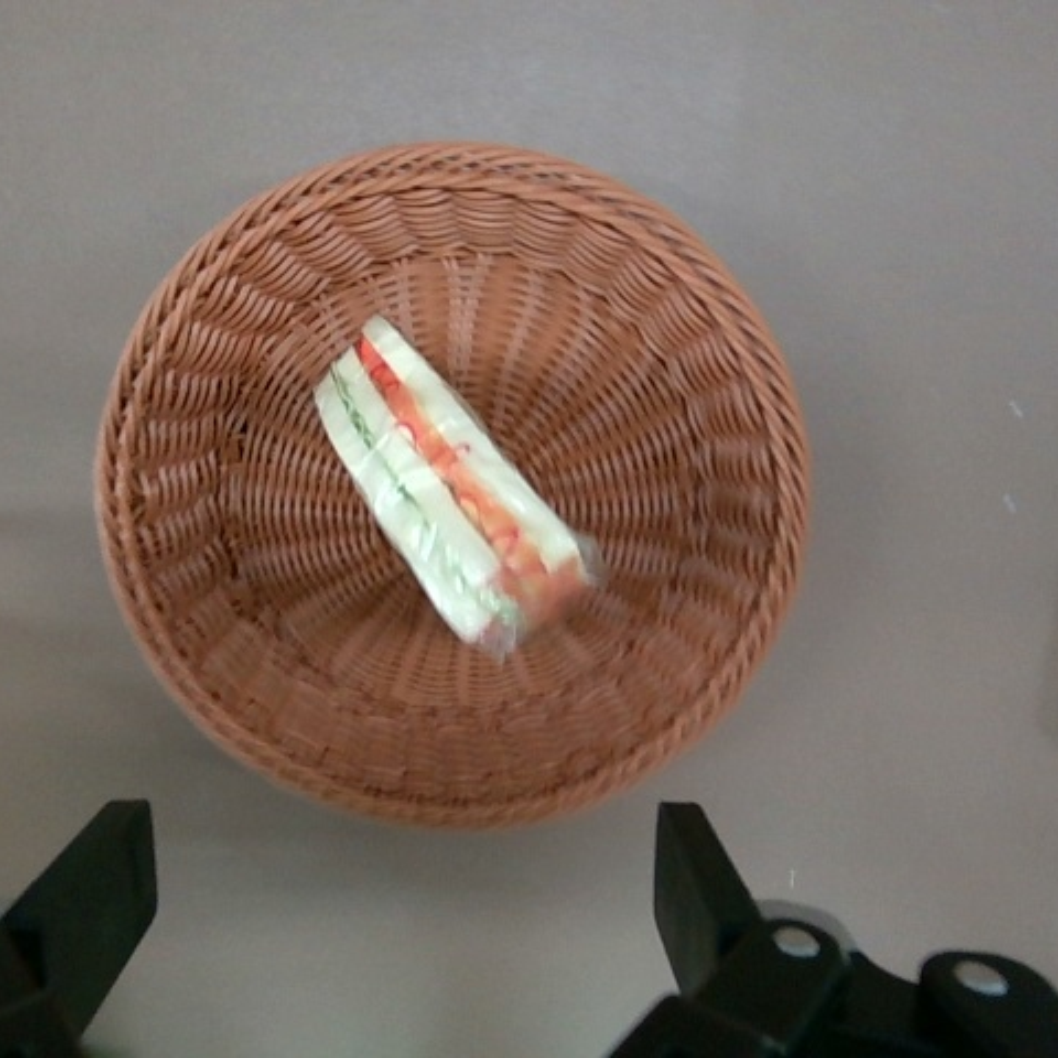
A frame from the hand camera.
width of the basket at pixel [239, 726] ... 28.9 cm.
farther target (the sandwich at pixel [452, 490], the basket at pixel [239, 726]) ... The basket.
